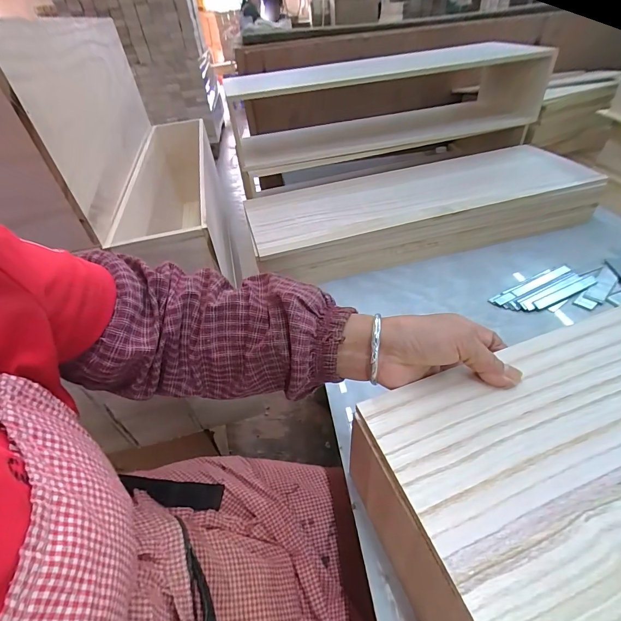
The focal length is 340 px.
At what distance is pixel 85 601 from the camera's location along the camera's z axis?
154mm

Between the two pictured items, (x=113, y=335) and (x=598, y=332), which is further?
(x=598, y=332)

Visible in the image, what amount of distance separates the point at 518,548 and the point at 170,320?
0.903ft

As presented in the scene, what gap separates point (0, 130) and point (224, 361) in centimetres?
28.9

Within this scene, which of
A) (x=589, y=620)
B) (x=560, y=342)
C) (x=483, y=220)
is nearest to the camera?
(x=589, y=620)

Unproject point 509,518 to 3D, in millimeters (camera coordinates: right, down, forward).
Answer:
(116, 121, 199)

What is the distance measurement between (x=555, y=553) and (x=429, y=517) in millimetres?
65

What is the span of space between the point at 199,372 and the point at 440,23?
3.508 ft

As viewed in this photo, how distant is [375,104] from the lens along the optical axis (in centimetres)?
75.0

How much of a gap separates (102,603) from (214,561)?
19.0 cm

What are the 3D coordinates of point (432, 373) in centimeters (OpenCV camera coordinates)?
(10.1, 5.2, 28.4)

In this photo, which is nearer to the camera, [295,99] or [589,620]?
[589,620]

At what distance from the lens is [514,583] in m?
0.178

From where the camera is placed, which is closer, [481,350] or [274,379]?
[481,350]

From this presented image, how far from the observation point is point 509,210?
1.874 feet

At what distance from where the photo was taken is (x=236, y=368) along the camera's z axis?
1.004ft

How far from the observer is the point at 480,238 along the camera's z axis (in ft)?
1.933

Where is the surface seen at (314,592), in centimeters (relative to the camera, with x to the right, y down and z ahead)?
(0.4, 29.5, 36.0)

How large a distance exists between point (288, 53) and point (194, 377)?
2.735 feet

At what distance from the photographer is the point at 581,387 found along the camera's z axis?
25.9 cm

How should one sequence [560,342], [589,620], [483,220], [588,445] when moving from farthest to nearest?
[483,220] → [560,342] → [588,445] → [589,620]

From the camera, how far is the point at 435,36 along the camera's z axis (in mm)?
912

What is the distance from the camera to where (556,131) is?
2.618ft
